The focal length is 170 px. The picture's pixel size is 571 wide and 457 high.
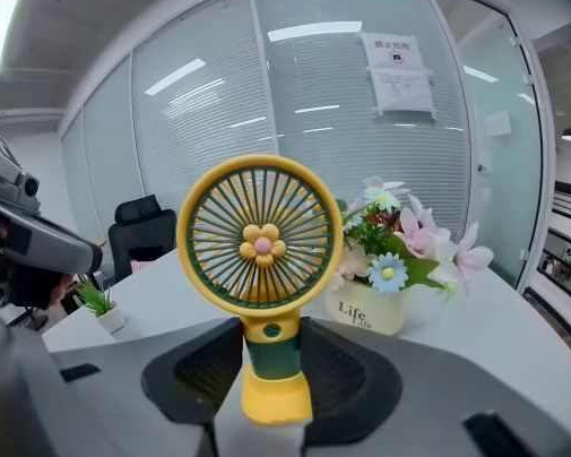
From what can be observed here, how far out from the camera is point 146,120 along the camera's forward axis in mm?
912

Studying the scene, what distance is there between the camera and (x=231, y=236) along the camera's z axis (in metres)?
0.085

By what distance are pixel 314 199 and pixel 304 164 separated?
83.4cm

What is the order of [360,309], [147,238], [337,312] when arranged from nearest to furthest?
[360,309], [337,312], [147,238]

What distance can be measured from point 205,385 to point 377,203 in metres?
0.186

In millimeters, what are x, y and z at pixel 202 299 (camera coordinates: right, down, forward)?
(-169, 146, 312)

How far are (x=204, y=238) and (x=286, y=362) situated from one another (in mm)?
97

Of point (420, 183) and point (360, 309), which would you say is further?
point (420, 183)

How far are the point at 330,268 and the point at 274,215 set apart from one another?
0.133ft

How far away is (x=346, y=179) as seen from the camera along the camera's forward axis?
83.7 centimetres

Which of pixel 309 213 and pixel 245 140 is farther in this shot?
pixel 245 140

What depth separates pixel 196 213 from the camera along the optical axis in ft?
0.262

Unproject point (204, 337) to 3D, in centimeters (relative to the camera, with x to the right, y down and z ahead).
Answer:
(-3.9, 5.4, 6.9)

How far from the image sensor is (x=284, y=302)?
89 mm

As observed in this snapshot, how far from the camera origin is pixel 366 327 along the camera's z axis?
195 millimetres

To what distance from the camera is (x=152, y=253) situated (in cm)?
85.1

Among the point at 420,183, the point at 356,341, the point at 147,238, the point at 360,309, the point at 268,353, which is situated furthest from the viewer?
the point at 147,238

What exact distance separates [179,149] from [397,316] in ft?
4.212

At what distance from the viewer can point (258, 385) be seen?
0.331 feet

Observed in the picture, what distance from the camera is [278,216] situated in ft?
0.283

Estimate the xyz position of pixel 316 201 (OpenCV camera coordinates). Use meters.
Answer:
(0.016, -0.014, 0.086)

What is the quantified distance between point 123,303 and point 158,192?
105.2 cm

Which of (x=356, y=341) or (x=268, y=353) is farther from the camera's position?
(x=268, y=353)
